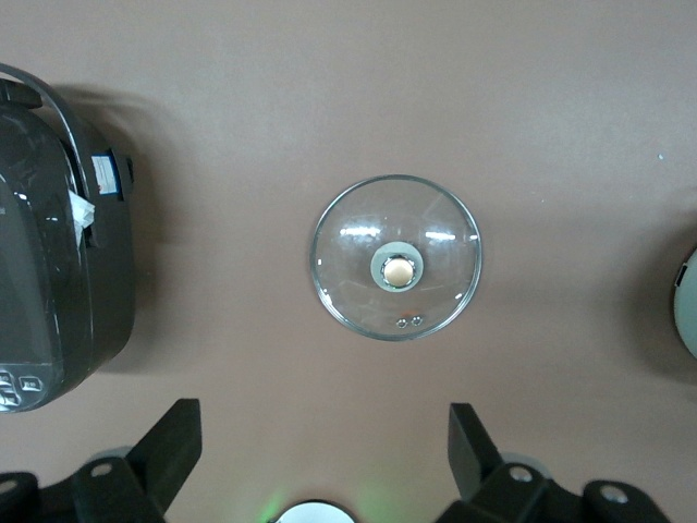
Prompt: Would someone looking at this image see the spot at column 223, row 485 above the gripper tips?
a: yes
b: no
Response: b

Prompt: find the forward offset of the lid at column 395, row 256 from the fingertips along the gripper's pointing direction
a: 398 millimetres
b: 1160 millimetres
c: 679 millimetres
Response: a

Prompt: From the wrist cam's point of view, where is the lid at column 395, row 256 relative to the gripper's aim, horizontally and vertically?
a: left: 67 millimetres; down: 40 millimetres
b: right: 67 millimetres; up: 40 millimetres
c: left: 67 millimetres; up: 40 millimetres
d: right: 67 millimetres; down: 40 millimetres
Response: b

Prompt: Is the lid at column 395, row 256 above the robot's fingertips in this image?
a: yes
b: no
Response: a

